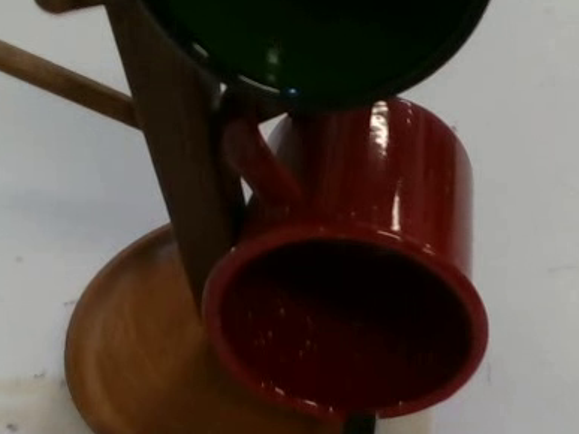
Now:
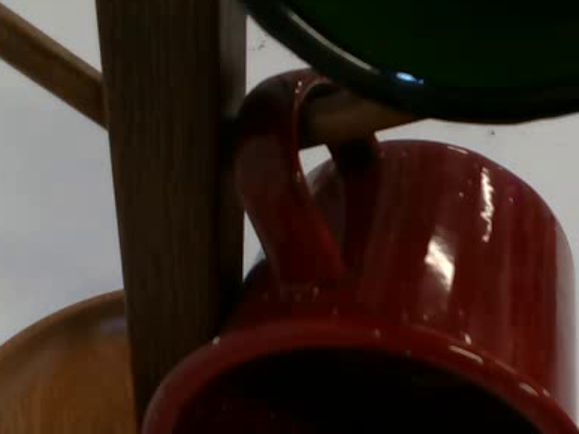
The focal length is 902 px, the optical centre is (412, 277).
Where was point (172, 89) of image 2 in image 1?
[175, 103]
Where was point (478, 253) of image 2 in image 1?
[386, 165]
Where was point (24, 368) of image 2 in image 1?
[113, 290]
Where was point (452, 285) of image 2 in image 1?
[370, 189]
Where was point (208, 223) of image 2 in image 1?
[214, 177]
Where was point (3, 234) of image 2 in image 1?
[70, 196]
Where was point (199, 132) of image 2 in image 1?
[197, 125]
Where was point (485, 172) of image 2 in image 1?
[390, 106]
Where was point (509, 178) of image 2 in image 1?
[408, 106]
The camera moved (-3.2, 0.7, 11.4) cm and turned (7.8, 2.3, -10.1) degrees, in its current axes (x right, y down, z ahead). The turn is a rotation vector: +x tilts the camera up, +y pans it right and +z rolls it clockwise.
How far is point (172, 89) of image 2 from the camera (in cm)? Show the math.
Same point in image 1: (175, 103)
Lens distortion: small
With the camera's turn undone = (175, 103) rotated by (-7.8, -2.3, 10.1) degrees = (164, 185)
Disparity in y = 185 - 89 = 96 px
Pixels from centre = 185 - 277 = -92 px
Depth = (focal length * move down - pixels from centre * move ahead) / disparity = (902 * 0.7 - (-92) * 11.4) / 96 = (631.4 - (-1048.8)) / 96 = 1680.2 / 96 = 17.5 cm
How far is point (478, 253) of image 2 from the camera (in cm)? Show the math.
Same point in image 1: (386, 165)
Lens distortion: small
With the camera's turn undone = (386, 165) rotated by (-7.8, -2.3, 10.1) degrees = (359, 282)
Disparity in x = 359 - 478 = -119 px
Pixels from centre = 359 - 412 = -53 px
Depth = (focal length * move right - pixels from centre * move ahead) / disparity = (902 * (-3.2) - (-53) * 11.4) / (-119) = (-2886.4 - (-604.2)) / (-119) = -2282.2 / (-119) = 19.2 cm
